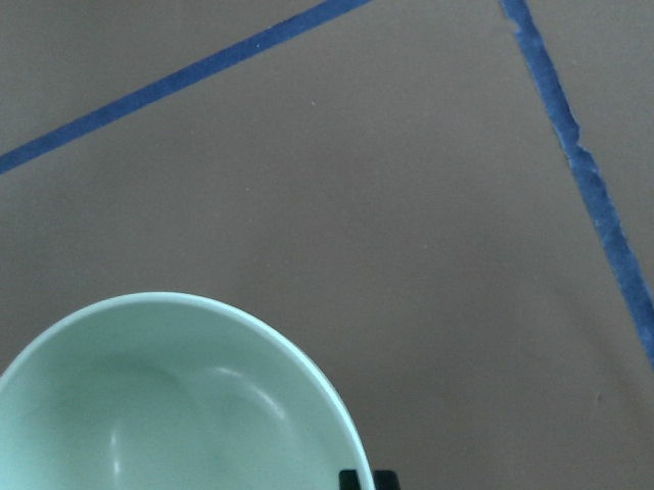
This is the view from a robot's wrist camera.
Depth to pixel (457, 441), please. 20.3 cm
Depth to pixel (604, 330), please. 19.3 cm
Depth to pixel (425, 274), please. 21.0 cm
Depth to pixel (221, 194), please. 23.4 cm
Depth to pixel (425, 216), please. 21.1 cm
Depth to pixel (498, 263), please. 20.3 cm
